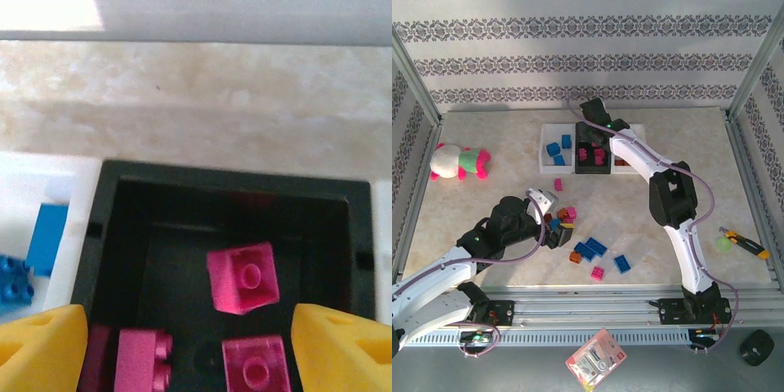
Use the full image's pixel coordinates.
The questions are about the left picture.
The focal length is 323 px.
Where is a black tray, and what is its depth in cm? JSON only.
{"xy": [229, 176], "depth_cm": 14.4}
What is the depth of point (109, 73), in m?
0.266
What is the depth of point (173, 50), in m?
0.267
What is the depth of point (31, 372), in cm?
6.3
